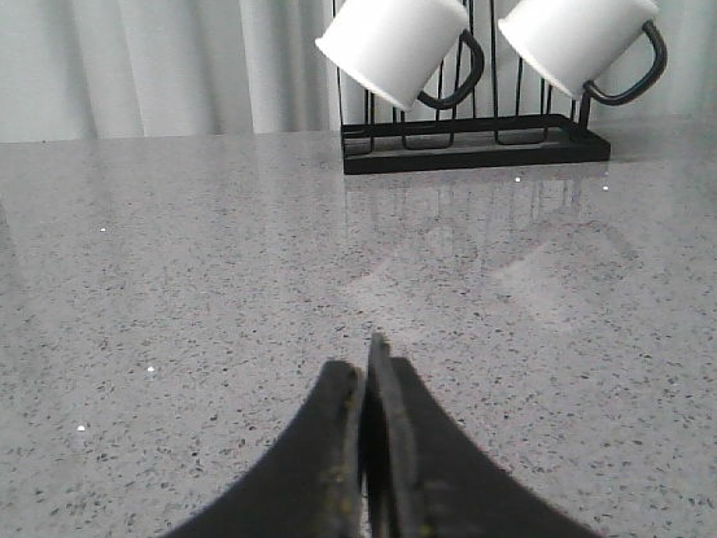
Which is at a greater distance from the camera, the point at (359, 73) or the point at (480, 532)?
point at (359, 73)
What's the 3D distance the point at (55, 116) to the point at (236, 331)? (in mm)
503
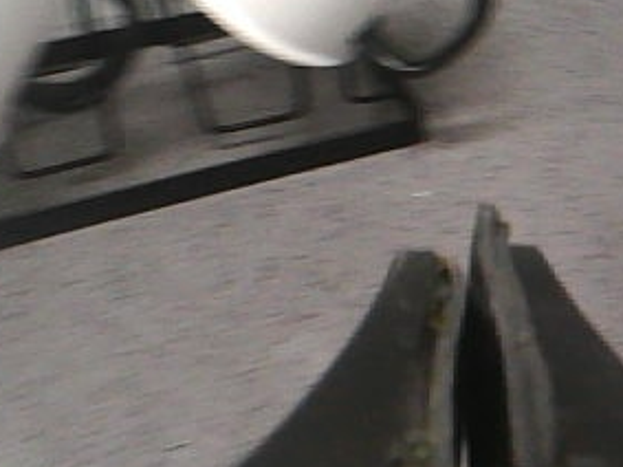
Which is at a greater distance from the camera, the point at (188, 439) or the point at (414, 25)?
point at (414, 25)
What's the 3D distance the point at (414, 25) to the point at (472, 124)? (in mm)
93
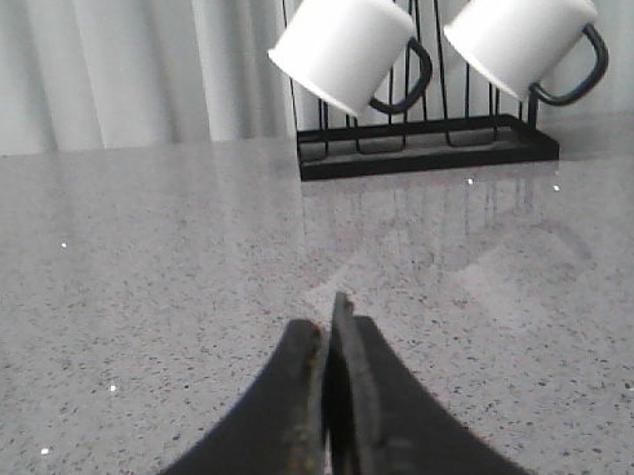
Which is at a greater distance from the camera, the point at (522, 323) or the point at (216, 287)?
point at (216, 287)
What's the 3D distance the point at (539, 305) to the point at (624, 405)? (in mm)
82
